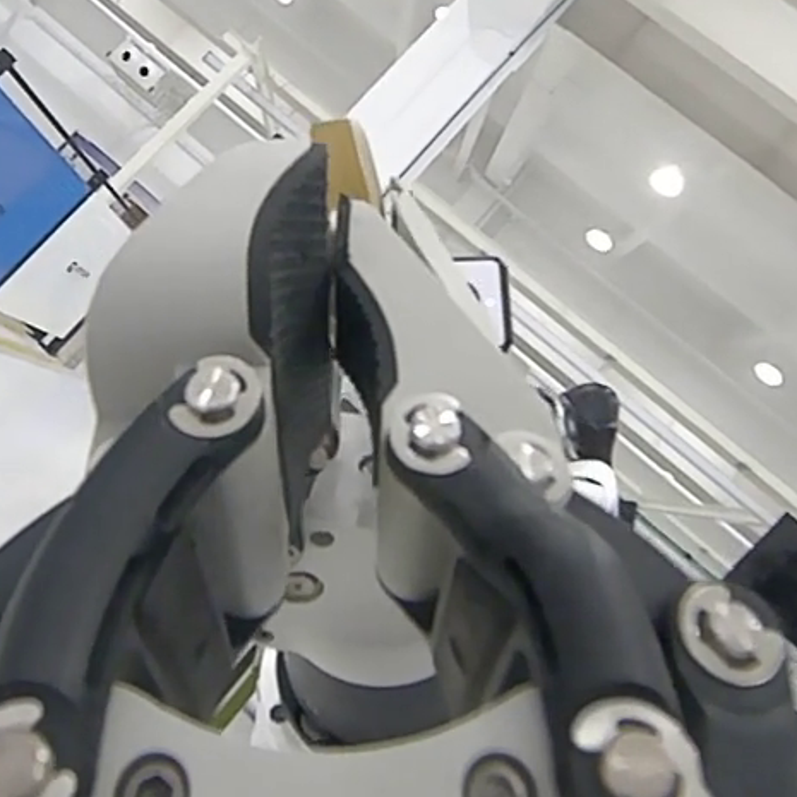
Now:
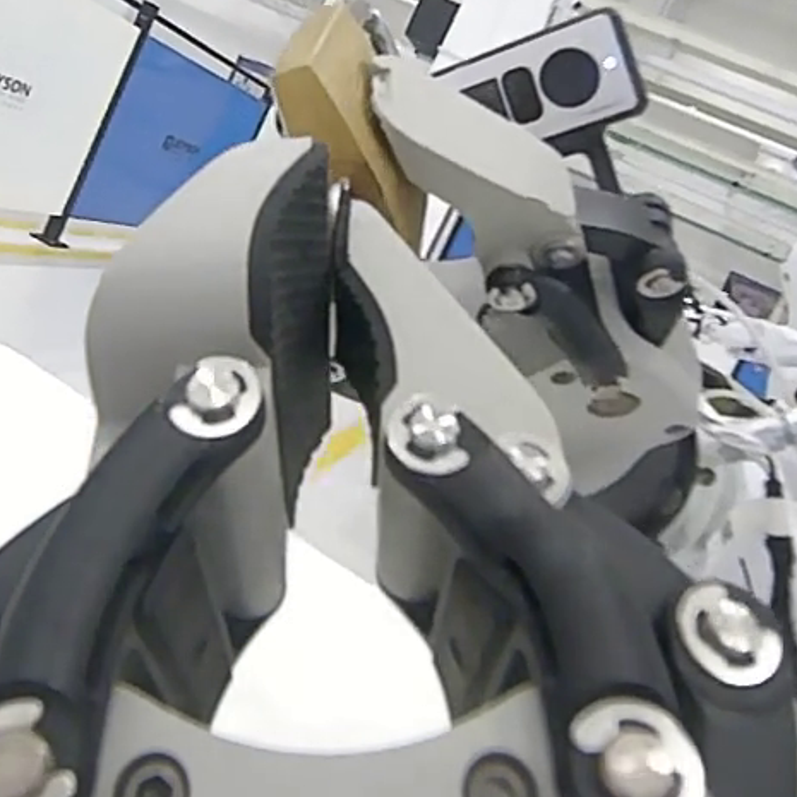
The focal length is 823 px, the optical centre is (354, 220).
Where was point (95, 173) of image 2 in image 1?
out of view
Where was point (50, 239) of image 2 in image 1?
out of view
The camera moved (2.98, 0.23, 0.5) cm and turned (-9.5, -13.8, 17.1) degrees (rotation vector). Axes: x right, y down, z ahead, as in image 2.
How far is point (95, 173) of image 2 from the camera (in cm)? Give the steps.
In image 1: out of view, so can't triangulate
Depth by eye: about 368.0 cm
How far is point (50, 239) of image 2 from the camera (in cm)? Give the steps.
In image 1: out of view, so can't triangulate
Depth by eye: about 352.6 cm
